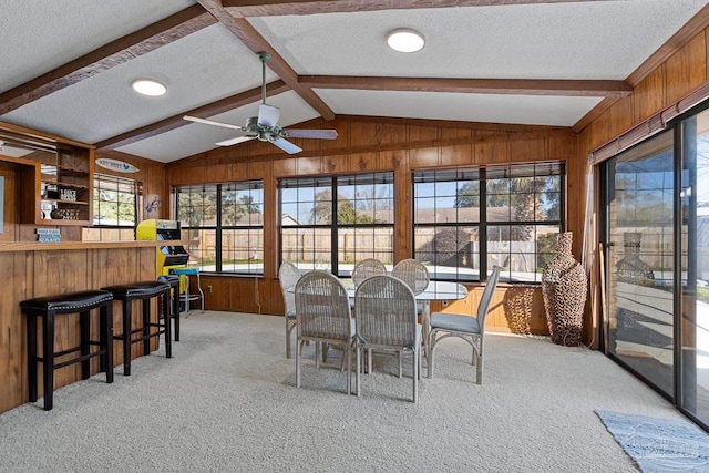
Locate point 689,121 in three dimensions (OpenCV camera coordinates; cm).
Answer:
(229, -79, 254)

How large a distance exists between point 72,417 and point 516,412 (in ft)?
9.77

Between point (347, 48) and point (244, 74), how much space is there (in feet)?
3.93

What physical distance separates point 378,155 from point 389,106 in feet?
2.43

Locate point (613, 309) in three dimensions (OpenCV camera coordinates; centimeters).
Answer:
(259, 73, 372)

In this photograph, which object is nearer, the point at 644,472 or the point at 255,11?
the point at 644,472

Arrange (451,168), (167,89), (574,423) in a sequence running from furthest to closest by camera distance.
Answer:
(451,168) → (167,89) → (574,423)

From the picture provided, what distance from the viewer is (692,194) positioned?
2516 millimetres

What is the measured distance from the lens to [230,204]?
6113 millimetres

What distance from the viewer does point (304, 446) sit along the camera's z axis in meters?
2.12

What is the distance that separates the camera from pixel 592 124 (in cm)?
393

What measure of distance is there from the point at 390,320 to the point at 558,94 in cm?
249

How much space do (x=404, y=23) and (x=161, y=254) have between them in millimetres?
4677

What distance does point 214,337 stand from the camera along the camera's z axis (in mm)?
4379

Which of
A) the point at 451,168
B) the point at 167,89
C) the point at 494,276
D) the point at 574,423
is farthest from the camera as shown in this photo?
the point at 451,168

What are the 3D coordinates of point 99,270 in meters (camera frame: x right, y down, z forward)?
(-2.33, 0.31, 3.38)

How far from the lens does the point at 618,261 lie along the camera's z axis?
361cm

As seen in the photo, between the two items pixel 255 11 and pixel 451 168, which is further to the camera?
pixel 451 168

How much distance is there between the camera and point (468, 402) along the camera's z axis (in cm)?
266

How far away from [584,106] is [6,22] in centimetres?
484

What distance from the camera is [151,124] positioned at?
466cm

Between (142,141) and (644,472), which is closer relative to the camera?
(644,472)

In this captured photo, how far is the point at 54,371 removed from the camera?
116 inches
